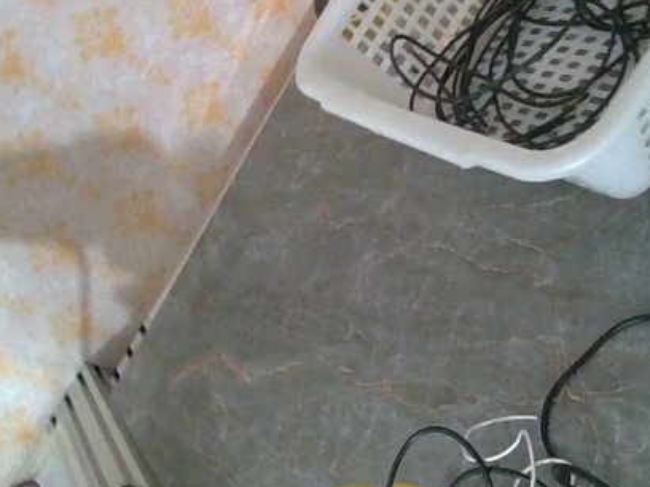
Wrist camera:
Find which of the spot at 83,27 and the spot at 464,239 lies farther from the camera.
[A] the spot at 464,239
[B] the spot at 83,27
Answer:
B
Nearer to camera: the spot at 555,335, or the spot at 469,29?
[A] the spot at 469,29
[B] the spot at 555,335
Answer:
B
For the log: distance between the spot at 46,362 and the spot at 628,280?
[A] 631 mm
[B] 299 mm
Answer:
A
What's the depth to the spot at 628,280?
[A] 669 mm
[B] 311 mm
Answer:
B
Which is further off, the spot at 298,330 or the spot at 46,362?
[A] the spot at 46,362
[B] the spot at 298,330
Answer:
A
